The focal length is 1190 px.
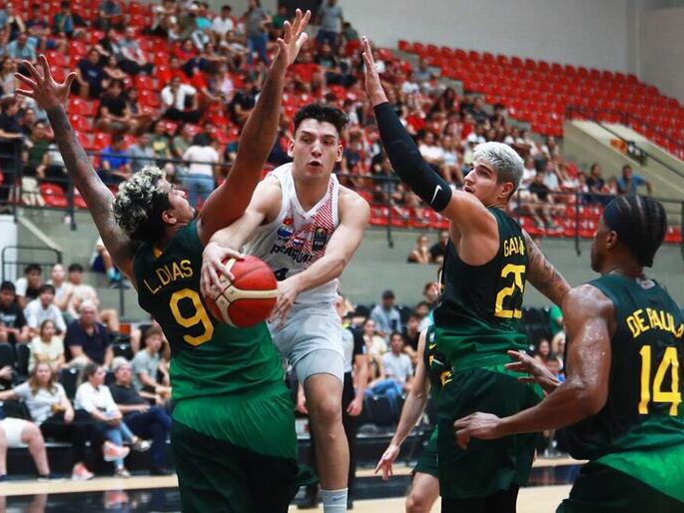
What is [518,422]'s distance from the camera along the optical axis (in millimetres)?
4035

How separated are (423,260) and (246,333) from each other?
44.6 feet

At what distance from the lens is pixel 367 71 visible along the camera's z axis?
5080 millimetres

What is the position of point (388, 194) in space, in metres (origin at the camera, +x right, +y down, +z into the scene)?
(0.71, -0.94, 17.96)

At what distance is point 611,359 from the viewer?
12.6 feet

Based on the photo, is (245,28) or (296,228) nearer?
(296,228)

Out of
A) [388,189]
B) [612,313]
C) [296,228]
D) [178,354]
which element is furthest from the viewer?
[388,189]

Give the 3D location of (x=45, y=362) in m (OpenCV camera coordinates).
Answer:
(-2.91, 1.04, 11.67)

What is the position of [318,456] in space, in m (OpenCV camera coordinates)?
(-0.11, 0.94, 5.60)

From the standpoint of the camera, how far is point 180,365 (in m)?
4.56

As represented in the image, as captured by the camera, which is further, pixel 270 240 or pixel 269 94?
pixel 270 240

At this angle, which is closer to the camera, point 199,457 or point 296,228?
point 199,457

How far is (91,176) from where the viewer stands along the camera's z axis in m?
5.01

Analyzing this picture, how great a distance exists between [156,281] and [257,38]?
16.5 meters

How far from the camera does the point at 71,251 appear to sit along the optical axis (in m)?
14.9

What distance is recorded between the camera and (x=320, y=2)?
25.2 meters

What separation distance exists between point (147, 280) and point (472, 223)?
1.40 m

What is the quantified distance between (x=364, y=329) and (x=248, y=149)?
10125 mm

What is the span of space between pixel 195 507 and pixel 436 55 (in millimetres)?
21603

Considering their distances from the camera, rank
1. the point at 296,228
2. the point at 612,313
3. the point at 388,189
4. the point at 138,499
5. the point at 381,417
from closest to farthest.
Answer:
the point at 612,313 → the point at 296,228 → the point at 138,499 → the point at 381,417 → the point at 388,189

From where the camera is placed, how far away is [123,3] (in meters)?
20.1

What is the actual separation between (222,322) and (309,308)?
1537 mm

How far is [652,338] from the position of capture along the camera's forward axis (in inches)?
152
